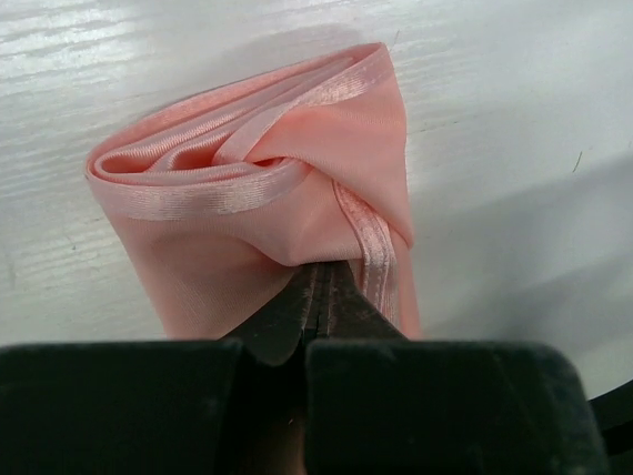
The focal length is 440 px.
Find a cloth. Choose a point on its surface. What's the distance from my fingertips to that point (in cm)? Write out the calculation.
Where the fingertips would meet: at (326, 262), depth ≈ 14.9 cm
Cloth: at (268, 174), depth ≈ 12.2 cm
Ahead = object depth − fingertip depth = 12.2 − 14.9 = -2.7 cm
Right of the fingertips ≈ -1.5 cm
Down from the fingertips ≈ -2.7 cm
Straight-line distance = √(ahead² + right² + down²) = √((-2.7)² + (-1.5)² + (-2.7)²) = 4.1 cm
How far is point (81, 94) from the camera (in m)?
0.115
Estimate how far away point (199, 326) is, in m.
0.150
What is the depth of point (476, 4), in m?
0.139
